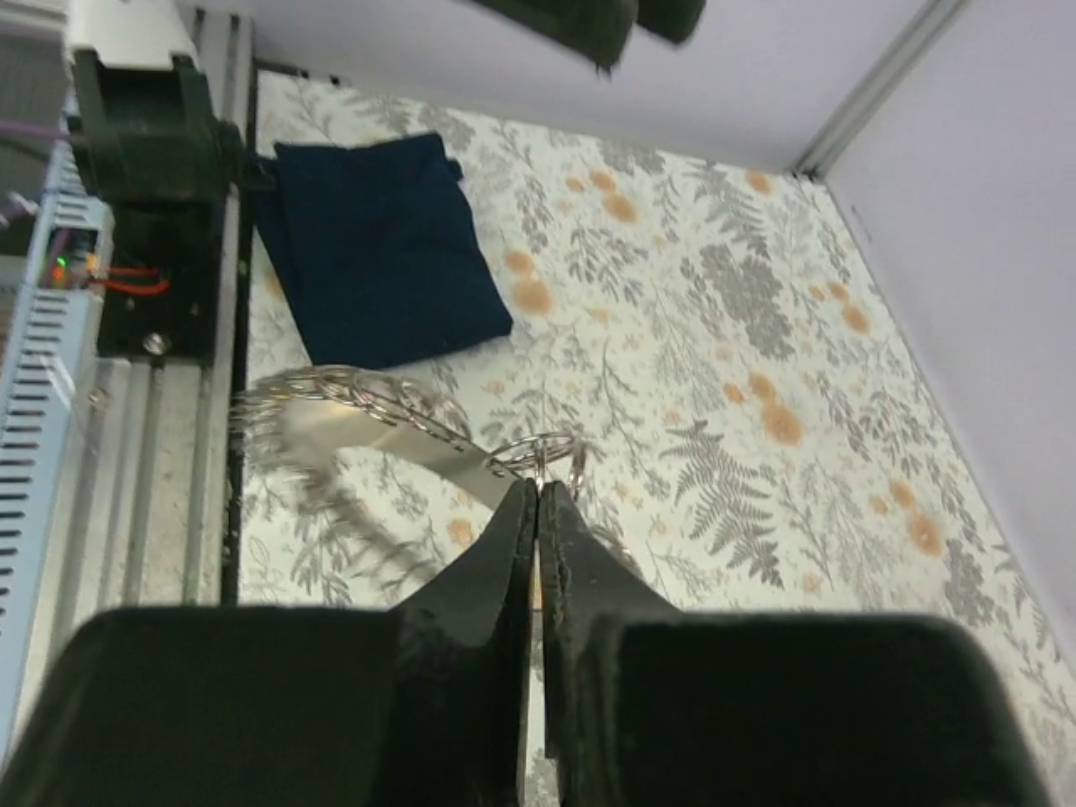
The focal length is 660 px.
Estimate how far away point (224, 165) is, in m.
0.394
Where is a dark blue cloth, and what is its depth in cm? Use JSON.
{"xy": [367, 227], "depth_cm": 52.3}
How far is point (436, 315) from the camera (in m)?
0.507
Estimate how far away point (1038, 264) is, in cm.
65.7
